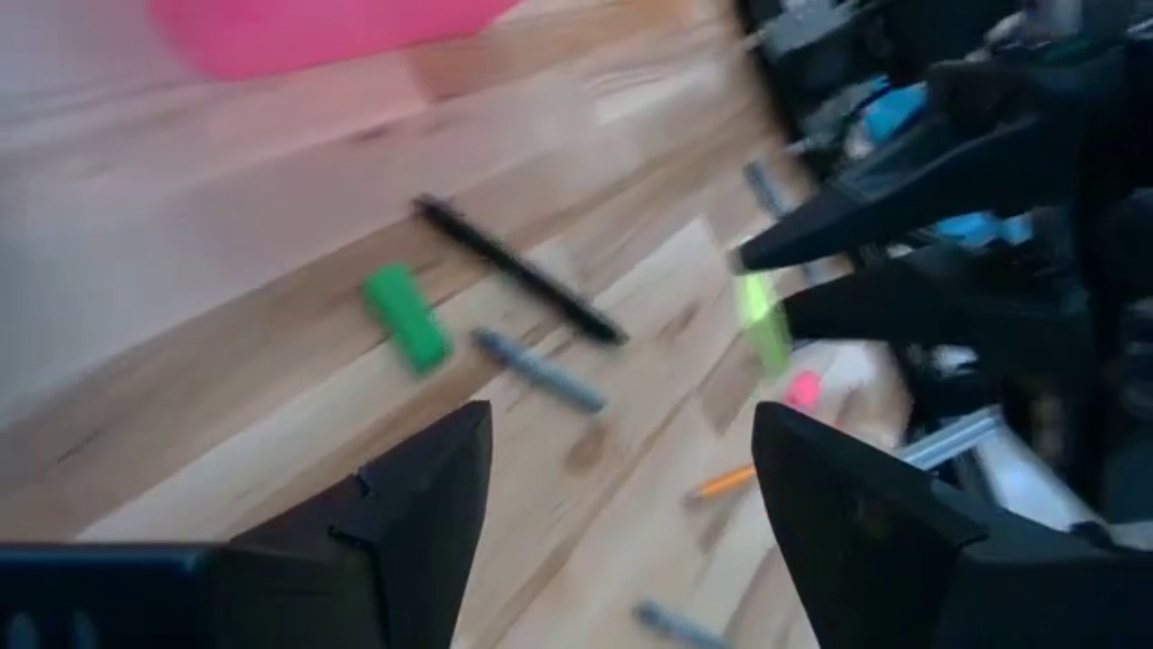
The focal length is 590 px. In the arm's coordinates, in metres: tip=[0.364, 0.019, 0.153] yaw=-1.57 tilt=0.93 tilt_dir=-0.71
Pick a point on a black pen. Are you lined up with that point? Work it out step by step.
Black pen: pixel (599, 327)
Going straight down, the gripper lands at: (328, 472)
Offset right in the image ≈ 0.139 m
Offset up in the image ≈ 0.087 m
Image right, in the arm's axes = (cos(yaw), sin(yaw)) = (cos(-1.57), sin(-1.57)) = (0.001, -1.000)
Image up, in the arm's axes = (-sin(yaw), cos(yaw)) = (1.000, 0.001)
Move = offset right * image right + offset up * image up = 0.139 * (0.001, -1.000) + 0.087 * (1.000, 0.001) = (0.087, -0.139) m
New position = tip + move = (0.364, 0.019) + (0.087, -0.139) = (0.451, -0.120) m
Length of the move = sqrt(0.087^2 + (-0.139)^2) = 0.164 m
Lined up (within 0.02 m)? 0.164 >= 0.02, so no
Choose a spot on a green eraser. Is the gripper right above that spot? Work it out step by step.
Green eraser: pixel (399, 305)
Going straight down, the gripper lands at: (328, 472)
Offset right in the image ≈ 0.020 m
Offset up in the image ≈ 0.074 m
Image right, in the arm's axes = (cos(yaw), sin(yaw)) = (cos(-1.57), sin(-1.57)) = (0.001, -1.000)
Image up, in the arm's axes = (-sin(yaw), cos(yaw)) = (1.000, 0.001)
Move = offset right * image right + offset up * image up = 0.020 * (0.001, -1.000) + 0.074 * (1.000, 0.001) = (0.074, -0.020) m
New position = tip + move = (0.364, 0.019) + (0.074, -0.020) = (0.438, -0.001) m
Length of the move = sqrt(0.074^2 + (-0.020)^2) = 0.077 m
Lined up (within 0.02 m)? 0.077 >= 0.02, so no
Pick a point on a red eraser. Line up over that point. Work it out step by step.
Red eraser: pixel (802, 390)
Going straight down, the gripper lands at: (328, 472)
Offset right in the image ≈ 0.366 m
Offset up in the image ≈ 0.080 m
Image right, in the arm's axes = (cos(yaw), sin(yaw)) = (cos(-1.57), sin(-1.57)) = (0.001, -1.000)
Image up, in the arm's axes = (-sin(yaw), cos(yaw)) = (1.000, 0.001)
Move = offset right * image right + offset up * image up = 0.366 * (0.001, -1.000) + 0.080 * (1.000, 0.001) = (0.080, -0.366) m
New position = tip + move = (0.364, 0.019) + (0.080, -0.366) = (0.444, -0.347) m
Length of the move = sqrt(0.080^2 + (-0.366)^2) = 0.375 m
Lined up to begin with (within 0.02 m)? 0.375 >= 0.02, so no
